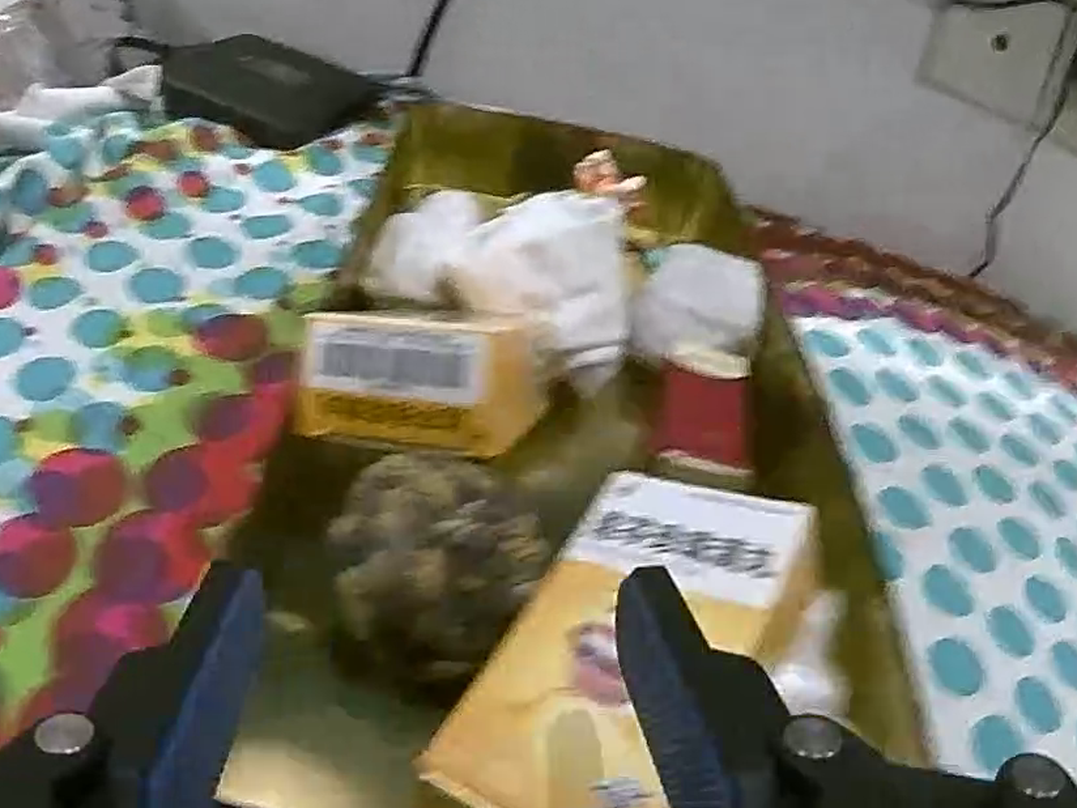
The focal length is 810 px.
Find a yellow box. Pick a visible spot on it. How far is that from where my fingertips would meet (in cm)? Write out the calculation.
Where the fingertips would meet: pixel (435, 572), depth ≈ 13.1 cm
Yellow box: pixel (454, 383), depth ≈ 18.6 cm
Forward = object depth − fingertip depth = 18.6 − 13.1 = 5.5 cm
Right of the fingertips ≈ 0.4 cm
Down from the fingertips ≈ -3.0 cm
Distance = √(forward² + right² + down²) = √(5.5² + 0.4² + (-3.0)²) = 6.3 cm
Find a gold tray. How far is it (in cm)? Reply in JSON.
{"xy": [323, 755], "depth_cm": 17.6}
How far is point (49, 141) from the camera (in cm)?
39.2
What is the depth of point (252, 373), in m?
0.28
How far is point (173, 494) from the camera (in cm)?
23.6
